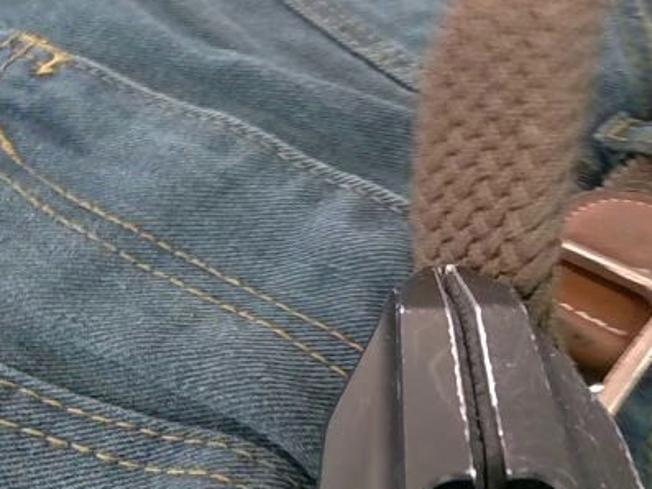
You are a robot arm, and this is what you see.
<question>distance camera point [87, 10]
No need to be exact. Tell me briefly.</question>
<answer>Roughly 0.18 metres.</answer>
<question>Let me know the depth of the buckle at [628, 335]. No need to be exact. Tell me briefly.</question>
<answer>Around 0.09 metres.</answer>
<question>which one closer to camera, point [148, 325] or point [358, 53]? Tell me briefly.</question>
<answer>Point [148, 325] is in front.</answer>
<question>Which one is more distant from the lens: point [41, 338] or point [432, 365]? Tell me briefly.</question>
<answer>I'd go with point [41, 338].</answer>
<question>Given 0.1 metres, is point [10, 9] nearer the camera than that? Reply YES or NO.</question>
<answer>NO</answer>
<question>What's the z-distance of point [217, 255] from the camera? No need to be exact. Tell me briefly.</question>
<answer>About 0.13 metres from the camera.</answer>
